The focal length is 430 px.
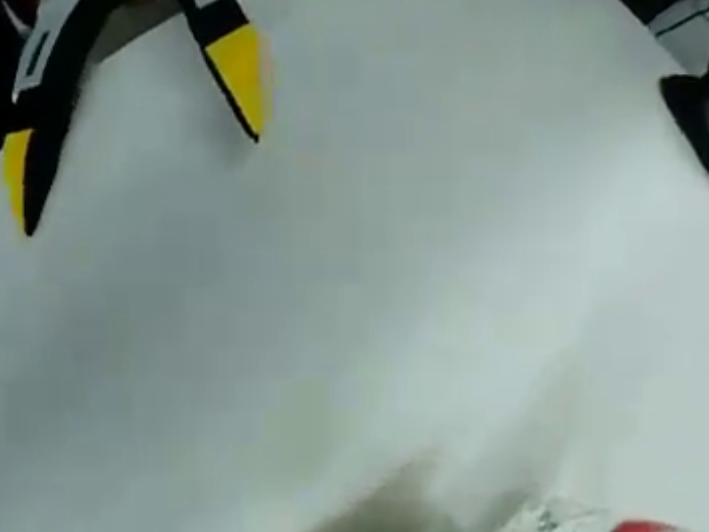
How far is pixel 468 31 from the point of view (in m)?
0.25

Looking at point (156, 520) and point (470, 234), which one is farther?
point (470, 234)

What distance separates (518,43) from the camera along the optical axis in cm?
25.5

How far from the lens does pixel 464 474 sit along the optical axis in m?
0.17

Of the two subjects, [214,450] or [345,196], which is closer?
[214,450]

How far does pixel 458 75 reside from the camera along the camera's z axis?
23.6cm

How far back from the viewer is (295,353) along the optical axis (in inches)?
6.98

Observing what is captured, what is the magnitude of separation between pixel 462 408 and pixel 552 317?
6.8 cm

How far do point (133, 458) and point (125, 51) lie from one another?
0.732ft

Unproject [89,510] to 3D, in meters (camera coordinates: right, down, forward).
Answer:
(-0.127, 0.098, 0.144)

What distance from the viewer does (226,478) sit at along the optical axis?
0.16 metres

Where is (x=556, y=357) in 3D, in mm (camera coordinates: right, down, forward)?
(101, 44, 194)

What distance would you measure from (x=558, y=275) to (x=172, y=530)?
22.6 centimetres

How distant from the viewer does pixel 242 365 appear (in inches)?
6.81

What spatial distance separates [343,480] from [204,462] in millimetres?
61

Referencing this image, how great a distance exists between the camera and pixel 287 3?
235 millimetres

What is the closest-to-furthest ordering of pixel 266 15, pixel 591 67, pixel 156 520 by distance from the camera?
pixel 156 520
pixel 266 15
pixel 591 67

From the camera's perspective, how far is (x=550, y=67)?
253 millimetres

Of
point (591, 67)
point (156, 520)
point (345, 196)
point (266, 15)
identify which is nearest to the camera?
point (156, 520)

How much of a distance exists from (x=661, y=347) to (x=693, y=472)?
91 millimetres

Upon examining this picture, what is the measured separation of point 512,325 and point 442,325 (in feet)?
0.12

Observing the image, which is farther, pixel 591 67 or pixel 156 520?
pixel 591 67

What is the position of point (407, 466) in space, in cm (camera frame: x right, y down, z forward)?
(2.2, 8.6, 16.9)
